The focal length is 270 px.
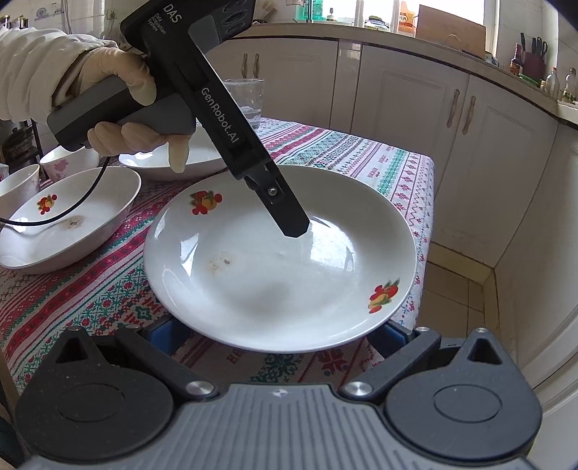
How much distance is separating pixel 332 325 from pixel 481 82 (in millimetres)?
943

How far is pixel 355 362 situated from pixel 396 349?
0.049m

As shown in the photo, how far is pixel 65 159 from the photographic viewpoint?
0.269 metres

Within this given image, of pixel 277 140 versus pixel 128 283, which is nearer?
pixel 128 283

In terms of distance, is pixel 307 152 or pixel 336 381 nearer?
pixel 336 381

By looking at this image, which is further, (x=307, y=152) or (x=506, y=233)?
(x=506, y=233)

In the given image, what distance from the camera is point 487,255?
2.844 ft

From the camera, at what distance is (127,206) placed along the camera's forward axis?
20.3cm

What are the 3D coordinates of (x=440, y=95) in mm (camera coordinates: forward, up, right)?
(669, 509, 533)

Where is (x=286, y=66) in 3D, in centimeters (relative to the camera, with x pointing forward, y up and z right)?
(88.1, 71.4, 2.6)

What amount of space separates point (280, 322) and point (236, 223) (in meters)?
0.094

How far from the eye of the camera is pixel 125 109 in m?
0.152

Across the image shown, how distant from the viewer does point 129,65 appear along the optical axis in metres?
0.123

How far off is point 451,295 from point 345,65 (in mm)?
961

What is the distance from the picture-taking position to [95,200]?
25.6 centimetres

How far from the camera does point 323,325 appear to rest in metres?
0.139

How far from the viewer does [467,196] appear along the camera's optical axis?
2.640ft

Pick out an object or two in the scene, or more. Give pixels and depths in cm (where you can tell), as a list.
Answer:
- patterned tablecloth (90,300): 16.2 cm
- glass (246,97)
- shallow stained white bowl (72,224): 22.6 cm
- white plate (275,260): 18.0 cm
